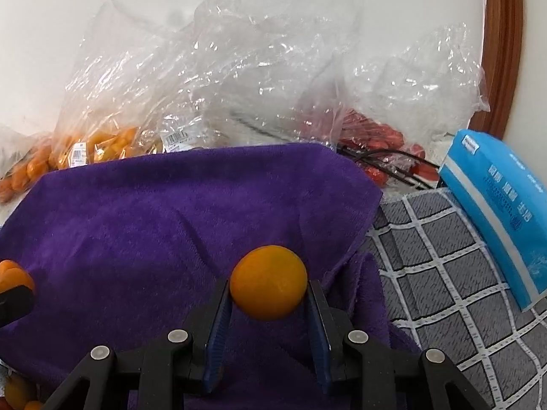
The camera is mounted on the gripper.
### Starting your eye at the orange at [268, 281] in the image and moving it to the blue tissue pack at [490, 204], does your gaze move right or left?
right

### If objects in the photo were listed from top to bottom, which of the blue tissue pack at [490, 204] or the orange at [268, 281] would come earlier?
the blue tissue pack

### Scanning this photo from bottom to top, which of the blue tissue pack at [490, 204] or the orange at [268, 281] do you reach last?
the blue tissue pack

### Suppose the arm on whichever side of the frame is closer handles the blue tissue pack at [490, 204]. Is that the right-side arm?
yes

